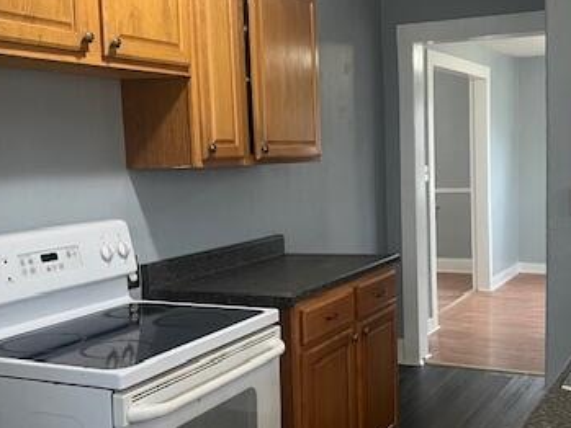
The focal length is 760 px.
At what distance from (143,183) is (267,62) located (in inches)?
25.2

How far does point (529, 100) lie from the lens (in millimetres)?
7491

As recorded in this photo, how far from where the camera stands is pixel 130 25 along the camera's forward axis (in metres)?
2.22

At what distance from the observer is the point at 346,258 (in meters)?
3.18

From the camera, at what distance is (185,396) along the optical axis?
189cm

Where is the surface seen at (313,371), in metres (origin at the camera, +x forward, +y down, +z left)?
(2.61, 0.55, -0.10)

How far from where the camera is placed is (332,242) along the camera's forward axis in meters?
3.99

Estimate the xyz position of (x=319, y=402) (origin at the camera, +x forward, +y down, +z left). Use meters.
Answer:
(2.67, 0.67, -0.12)

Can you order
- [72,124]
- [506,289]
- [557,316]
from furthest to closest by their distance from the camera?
[506,289] > [557,316] > [72,124]

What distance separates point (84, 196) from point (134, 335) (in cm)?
58

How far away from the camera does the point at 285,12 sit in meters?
2.96

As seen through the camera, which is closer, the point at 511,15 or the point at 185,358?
the point at 185,358

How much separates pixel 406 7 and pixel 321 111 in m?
0.97

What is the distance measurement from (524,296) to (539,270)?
4.11 ft

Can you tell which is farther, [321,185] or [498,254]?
[498,254]

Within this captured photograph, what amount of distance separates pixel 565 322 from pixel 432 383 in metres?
1.33

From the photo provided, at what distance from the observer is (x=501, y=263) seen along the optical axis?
7.15 m

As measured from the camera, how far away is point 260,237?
3372 mm

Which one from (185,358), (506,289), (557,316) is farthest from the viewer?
(506,289)

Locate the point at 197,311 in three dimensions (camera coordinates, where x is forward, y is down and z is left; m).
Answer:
(2.38, 0.30, 0.27)

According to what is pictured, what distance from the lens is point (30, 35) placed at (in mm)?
1933

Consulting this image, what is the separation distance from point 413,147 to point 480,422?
1620 mm

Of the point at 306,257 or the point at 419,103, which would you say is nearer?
the point at 306,257
